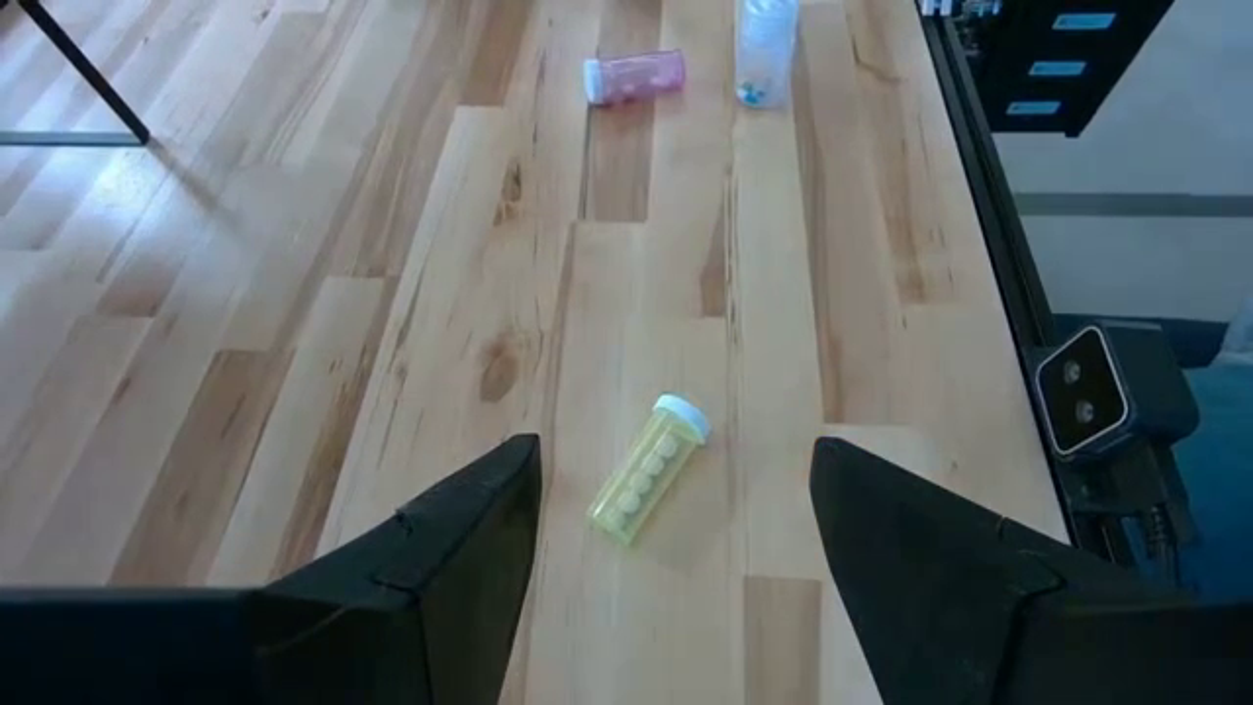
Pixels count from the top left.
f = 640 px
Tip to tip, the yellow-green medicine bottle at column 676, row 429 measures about 6 centimetres.
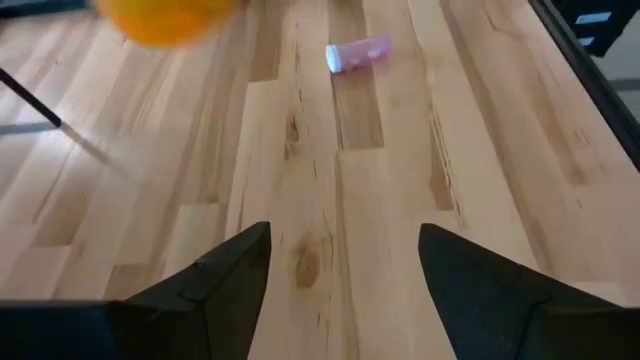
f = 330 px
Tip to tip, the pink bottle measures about 7 centimetres.
